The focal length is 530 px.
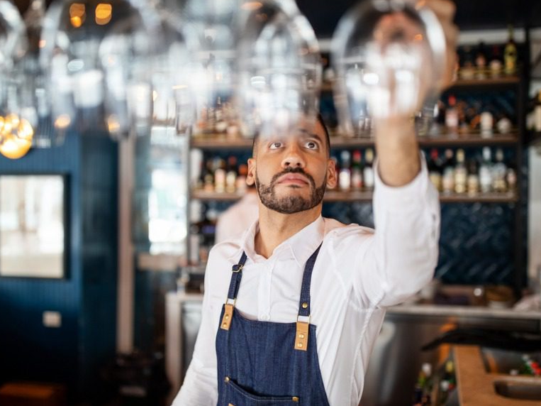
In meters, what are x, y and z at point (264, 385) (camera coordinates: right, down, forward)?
(-0.02, 0.50, 1.45)

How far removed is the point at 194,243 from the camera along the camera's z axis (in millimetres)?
5063

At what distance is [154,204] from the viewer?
542 cm

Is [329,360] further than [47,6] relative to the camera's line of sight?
No

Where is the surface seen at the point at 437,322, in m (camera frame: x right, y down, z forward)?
(1.22, 0.87, 3.84)

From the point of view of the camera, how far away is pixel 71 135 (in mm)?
4608

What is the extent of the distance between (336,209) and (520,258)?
5.21 ft

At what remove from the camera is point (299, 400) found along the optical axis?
1397 mm

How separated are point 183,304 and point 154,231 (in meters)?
1.41

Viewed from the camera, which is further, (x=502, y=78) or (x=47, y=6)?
(x=502, y=78)

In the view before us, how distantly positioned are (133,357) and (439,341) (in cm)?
269

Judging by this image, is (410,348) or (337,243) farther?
(410,348)

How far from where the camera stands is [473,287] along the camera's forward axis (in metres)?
4.56

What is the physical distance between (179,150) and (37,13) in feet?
13.3

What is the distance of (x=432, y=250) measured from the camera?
1.01 metres

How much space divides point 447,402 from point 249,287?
1107 mm

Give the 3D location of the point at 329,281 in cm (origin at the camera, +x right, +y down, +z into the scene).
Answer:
(16, 21, 143)

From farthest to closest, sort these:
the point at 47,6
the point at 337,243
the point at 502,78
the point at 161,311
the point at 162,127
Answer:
the point at 161,311, the point at 502,78, the point at 47,6, the point at 337,243, the point at 162,127

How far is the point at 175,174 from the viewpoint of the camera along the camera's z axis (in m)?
5.45

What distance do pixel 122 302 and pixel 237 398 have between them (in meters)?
4.08

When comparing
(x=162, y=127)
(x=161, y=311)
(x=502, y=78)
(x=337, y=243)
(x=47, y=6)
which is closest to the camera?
(x=162, y=127)

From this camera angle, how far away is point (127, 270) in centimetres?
529

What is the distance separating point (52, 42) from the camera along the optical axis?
1.21 m
